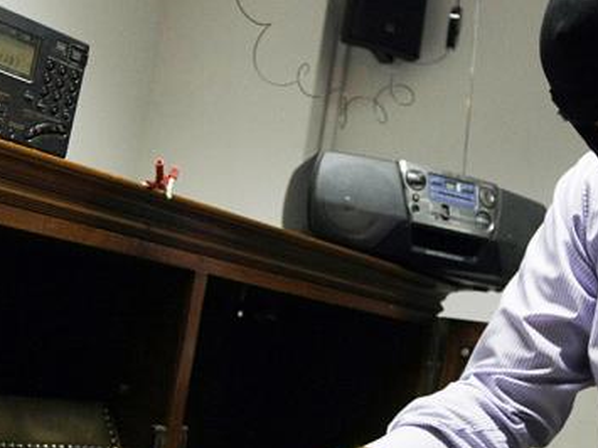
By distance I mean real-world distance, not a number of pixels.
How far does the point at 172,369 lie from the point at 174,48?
1.27 meters

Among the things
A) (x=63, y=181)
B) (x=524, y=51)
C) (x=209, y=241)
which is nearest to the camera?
(x=63, y=181)

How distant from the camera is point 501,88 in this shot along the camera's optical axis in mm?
1897

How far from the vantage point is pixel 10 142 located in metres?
0.87

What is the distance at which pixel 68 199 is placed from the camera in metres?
0.92

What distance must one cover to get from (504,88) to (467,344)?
681 mm

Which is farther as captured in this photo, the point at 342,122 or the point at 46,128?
the point at 342,122

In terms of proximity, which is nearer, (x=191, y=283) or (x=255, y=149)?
(x=191, y=283)

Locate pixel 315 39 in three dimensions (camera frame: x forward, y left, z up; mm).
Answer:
(2005, -34, 405)

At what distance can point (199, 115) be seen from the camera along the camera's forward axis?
210cm

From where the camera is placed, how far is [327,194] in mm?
1295

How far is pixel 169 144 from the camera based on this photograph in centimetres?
213

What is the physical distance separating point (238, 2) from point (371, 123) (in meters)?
0.43

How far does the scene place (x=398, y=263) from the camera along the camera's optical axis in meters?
1.34

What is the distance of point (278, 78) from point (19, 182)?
122 cm

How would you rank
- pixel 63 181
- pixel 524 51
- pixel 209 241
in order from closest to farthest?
pixel 63 181 → pixel 209 241 → pixel 524 51

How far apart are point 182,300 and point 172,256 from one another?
60mm

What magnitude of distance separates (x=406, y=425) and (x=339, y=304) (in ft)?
1.27

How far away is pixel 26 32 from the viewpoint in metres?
0.93

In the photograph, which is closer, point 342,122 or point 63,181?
point 63,181

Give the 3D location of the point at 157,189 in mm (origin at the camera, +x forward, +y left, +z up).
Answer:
(979, 157, 38)

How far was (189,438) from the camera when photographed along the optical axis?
5.07ft

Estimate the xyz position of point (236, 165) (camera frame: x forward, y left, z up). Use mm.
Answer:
(2042, 144, 132)
